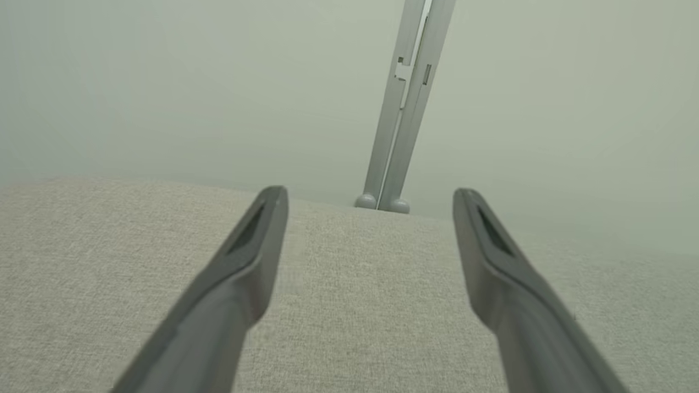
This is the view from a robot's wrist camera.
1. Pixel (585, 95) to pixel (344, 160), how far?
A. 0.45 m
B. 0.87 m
A
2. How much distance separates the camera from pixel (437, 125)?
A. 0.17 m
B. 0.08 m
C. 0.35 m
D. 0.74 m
D
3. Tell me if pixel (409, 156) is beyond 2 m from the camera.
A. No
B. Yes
A
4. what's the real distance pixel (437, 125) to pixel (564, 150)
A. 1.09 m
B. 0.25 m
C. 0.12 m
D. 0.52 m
B
